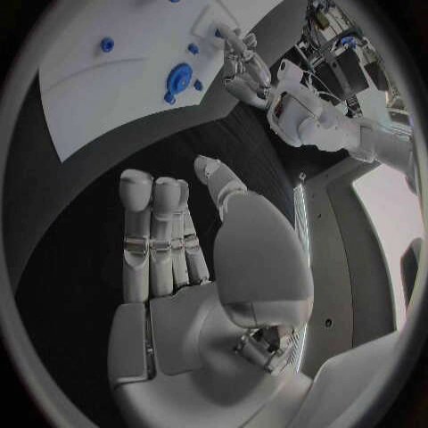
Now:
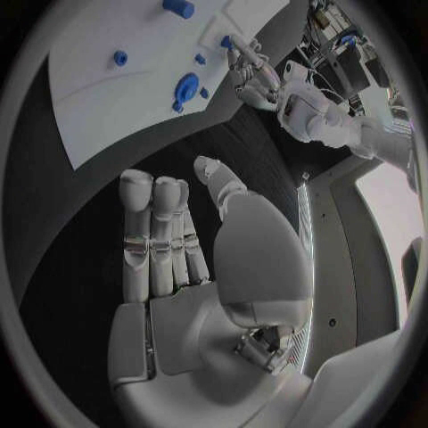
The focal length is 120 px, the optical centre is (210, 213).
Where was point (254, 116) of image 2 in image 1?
[250, 114]
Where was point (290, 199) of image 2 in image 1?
[286, 198]
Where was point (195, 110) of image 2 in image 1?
[189, 103]
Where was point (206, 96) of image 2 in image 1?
[200, 89]
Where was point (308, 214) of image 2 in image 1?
[305, 214]
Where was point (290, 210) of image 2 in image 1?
[287, 210]
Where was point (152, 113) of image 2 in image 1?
[144, 104]
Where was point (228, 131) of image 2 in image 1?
[225, 129]
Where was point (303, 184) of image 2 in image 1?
[300, 184]
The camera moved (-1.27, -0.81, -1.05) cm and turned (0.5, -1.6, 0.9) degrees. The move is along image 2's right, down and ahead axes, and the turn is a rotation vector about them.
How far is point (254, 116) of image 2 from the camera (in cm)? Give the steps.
Same point in image 1: (250, 114)
Lens distortion: too large to triangulate
Estimated depth ~ 191.9 cm
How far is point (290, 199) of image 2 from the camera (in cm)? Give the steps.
Same point in image 1: (286, 198)
Lens distortion: too large to triangulate
Estimated depth ~ 179.5 cm
